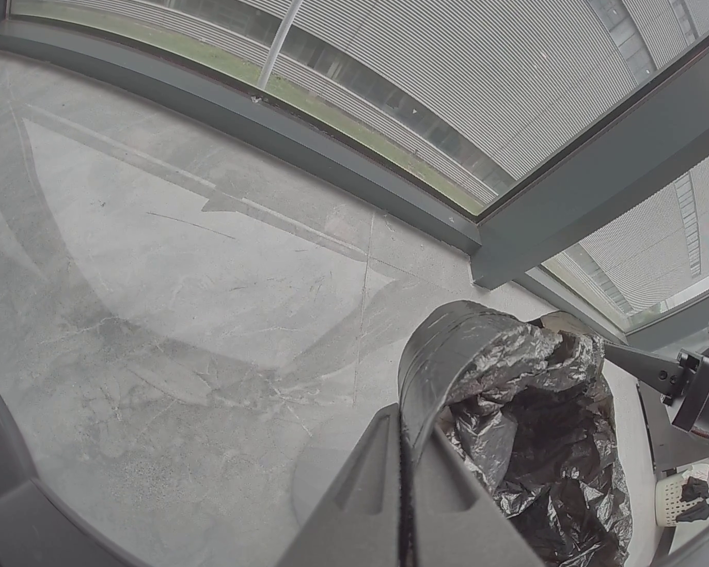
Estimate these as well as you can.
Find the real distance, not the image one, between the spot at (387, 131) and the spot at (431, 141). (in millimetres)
88 millimetres
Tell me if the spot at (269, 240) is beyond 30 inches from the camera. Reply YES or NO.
NO
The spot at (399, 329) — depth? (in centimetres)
40.8 centimetres
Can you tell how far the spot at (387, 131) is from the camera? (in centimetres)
45.8 centimetres
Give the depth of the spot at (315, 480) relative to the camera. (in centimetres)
25.9 centimetres
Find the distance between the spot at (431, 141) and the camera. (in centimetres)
45.9 centimetres
